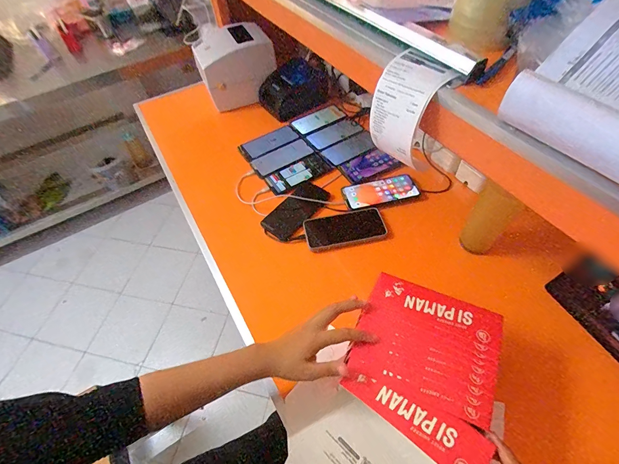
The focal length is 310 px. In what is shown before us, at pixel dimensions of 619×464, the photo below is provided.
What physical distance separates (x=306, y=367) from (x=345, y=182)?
0.46m

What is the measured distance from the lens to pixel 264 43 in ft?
2.93

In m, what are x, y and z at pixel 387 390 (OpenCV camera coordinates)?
(0.096, 0.194, 0.381)

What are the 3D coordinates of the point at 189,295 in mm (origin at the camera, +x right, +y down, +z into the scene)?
(-594, 317, 1543)

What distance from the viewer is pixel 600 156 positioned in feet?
0.89

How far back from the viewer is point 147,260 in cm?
166.2

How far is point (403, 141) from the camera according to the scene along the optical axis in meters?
0.42

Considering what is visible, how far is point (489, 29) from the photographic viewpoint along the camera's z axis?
39.8 centimetres

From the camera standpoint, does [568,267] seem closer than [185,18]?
Yes

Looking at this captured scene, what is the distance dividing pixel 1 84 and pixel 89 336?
1154 millimetres

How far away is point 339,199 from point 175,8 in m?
1.69

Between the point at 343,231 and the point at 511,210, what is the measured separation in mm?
324

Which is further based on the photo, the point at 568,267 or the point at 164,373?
the point at 568,267

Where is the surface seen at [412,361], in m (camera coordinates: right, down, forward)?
(0.134, 0.168, 0.405)

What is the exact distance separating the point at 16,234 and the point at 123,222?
513 mm

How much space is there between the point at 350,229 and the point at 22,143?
69.85 inches

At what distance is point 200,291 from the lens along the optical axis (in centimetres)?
153.9

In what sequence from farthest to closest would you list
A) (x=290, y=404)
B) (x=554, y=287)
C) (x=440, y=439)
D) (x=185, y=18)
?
(x=185, y=18) → (x=554, y=287) → (x=290, y=404) → (x=440, y=439)

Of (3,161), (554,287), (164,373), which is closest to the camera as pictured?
(164,373)

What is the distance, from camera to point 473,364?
40.1cm

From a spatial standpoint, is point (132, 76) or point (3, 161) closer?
point (132, 76)

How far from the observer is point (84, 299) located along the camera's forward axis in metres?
1.58

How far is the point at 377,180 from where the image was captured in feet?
2.43
